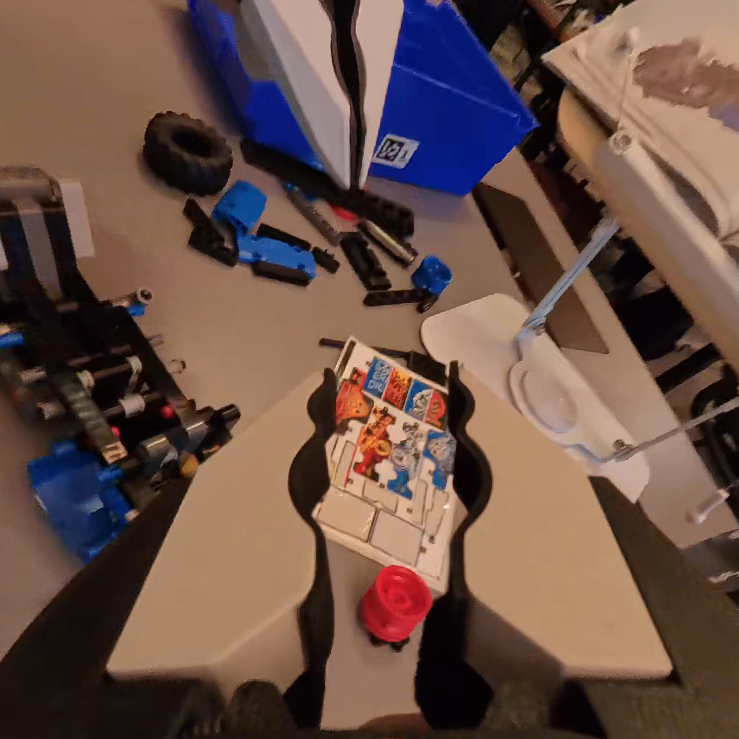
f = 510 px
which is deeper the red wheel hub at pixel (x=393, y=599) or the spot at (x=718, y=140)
The spot at (x=718, y=140), it's more distant.
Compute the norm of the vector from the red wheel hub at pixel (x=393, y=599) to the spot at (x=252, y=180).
The distance is about 0.33 m.
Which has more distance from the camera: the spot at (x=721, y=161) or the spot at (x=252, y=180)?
The spot at (x=252, y=180) is further away.
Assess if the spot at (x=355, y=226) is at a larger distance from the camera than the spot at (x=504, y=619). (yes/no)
Yes.
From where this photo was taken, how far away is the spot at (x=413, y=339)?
Looks like 0.40 m.
